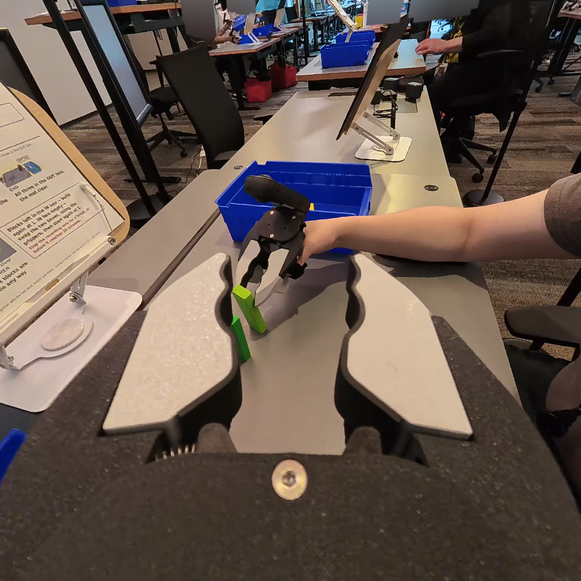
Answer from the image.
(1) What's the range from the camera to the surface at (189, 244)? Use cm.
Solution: Approx. 66.3 centimetres
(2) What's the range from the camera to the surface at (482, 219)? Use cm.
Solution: Approx. 47.3 centimetres
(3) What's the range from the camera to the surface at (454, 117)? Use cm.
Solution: Approx. 189.6 centimetres
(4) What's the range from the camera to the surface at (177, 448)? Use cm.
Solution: Approx. 6.7 centimetres
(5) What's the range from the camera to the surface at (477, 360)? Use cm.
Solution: Approx. 7.8 centimetres
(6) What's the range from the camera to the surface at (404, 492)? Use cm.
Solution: Approx. 5.0 centimetres
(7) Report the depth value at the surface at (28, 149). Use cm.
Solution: Approx. 37.4 centimetres
